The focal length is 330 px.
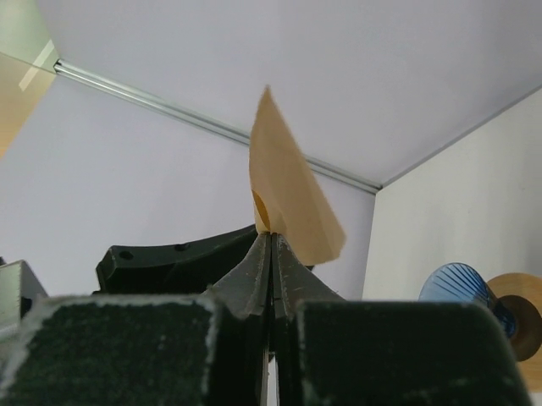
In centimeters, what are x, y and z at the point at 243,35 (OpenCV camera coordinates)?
(-6.0, -32.3, 62.9)

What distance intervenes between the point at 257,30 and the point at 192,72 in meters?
0.220

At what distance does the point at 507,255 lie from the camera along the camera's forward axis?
502 mm

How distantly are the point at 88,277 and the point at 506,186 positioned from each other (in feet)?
2.781

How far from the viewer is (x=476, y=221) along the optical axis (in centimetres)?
58.4

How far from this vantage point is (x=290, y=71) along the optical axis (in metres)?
0.676

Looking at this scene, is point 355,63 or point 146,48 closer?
point 355,63

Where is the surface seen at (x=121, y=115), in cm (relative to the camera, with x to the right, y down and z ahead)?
(-40.9, -23.9, 87.7)

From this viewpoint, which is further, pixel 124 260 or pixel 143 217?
pixel 143 217

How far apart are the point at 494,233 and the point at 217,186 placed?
629 mm

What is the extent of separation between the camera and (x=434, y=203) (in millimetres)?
705

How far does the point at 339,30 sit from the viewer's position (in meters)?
0.563

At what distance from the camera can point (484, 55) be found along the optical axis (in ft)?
1.745

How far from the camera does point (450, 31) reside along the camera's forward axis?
51.3 cm

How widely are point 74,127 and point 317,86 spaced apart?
618 millimetres

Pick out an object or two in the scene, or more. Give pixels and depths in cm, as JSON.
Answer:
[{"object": "dripper", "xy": [457, 288], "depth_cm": 34.1}, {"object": "flat amber disc", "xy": [518, 313], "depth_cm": 34.5}]

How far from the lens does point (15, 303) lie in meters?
0.128

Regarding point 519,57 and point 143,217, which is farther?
point 143,217
